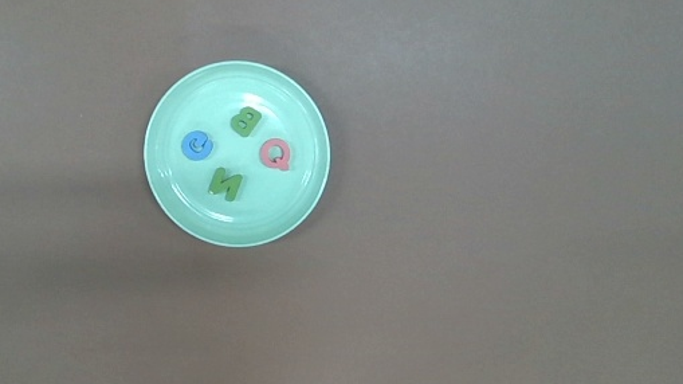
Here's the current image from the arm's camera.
At what distance from the camera does the green letter near (222, 183) appear (cm)?

57.8

Grasp planning: width of the mint green plate near (236, 149) (cm)?

19.8

How far do you reckon the mint green plate near (236, 149) is from the green letter near (222, 183) (cm)?

4.1

